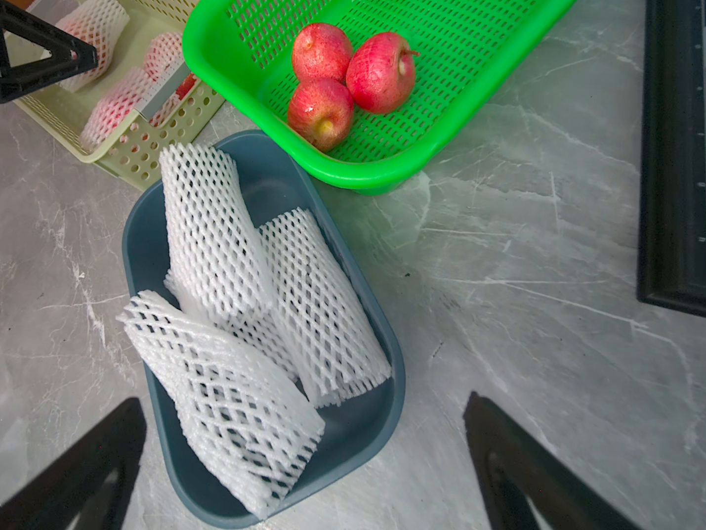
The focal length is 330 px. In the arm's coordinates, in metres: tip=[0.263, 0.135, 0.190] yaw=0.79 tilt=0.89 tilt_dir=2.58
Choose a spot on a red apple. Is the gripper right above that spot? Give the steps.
Red apple: pixel (321, 110)
Spot straight below the gripper: (368, 393)
Offset right in the image: about -0.021 m
Offset up in the image: about 0.207 m
Image right, in the arm's axes = (cos(yaw), sin(yaw)) = (cos(0.79), sin(0.79)) = (0.704, 0.710)
Image up, in the arm's axes = (-sin(yaw), cos(yaw)) = (-0.710, 0.704)
Move = offset right * image right + offset up * image up = -0.021 * (0.704, 0.710) + 0.207 * (-0.710, 0.704) = (-0.162, 0.131) m
New position = tip + move = (0.263, 0.135) + (-0.162, 0.131) = (0.101, 0.266) m
Distance to move = sqrt((-0.162)^2 + 0.131^2) = 0.208 m
Lined up (within 0.02 m)? 0.208 >= 0.02, so no
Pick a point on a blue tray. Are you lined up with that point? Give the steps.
Blue tray: pixel (278, 189)
Spot straight below the gripper: (368, 393)
Offset right in the image: about -0.078 m
Offset up in the image: about 0.173 m
Image right, in the arm's axes = (cos(yaw), sin(yaw)) = (cos(0.79), sin(0.79)) = (0.704, 0.710)
Image up, in the arm's axes = (-sin(yaw), cos(yaw)) = (-0.710, 0.704)
Move = offset right * image right + offset up * image up = -0.078 * (0.704, 0.710) + 0.173 * (-0.710, 0.704) = (-0.178, 0.066) m
New position = tip + move = (0.263, 0.135) + (-0.178, 0.066) = (0.085, 0.201) m
Distance to move = sqrt((-0.178)^2 + 0.066^2) = 0.190 m
Lined up (within 0.02 m)? 0.190 >= 0.02, so no
